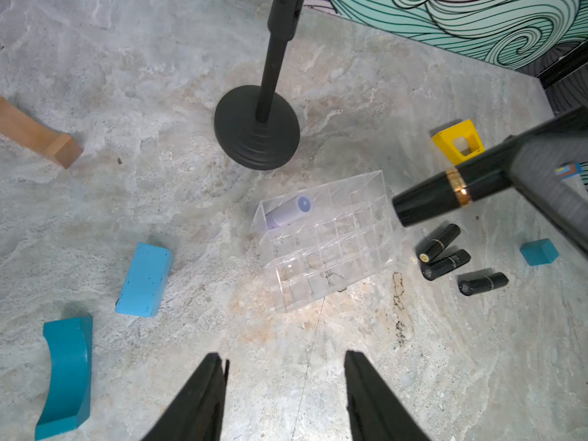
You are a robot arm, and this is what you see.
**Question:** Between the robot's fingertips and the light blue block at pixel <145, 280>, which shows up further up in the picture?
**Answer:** The light blue block at pixel <145, 280>.

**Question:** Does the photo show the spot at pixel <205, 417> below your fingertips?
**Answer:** Yes.

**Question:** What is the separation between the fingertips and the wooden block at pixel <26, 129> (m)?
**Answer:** Approx. 0.319 metres.

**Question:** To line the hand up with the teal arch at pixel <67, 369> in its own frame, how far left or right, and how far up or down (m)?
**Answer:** Left: 0.178 metres, then down: 0.103 metres.

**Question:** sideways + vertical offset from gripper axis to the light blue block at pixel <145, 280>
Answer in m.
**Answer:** Left: 0.122 metres, then down: 0.051 metres.

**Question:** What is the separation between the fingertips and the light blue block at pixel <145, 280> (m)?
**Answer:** Approx. 0.173 metres.

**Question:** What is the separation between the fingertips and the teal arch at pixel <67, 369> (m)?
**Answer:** Approx. 0.216 metres.

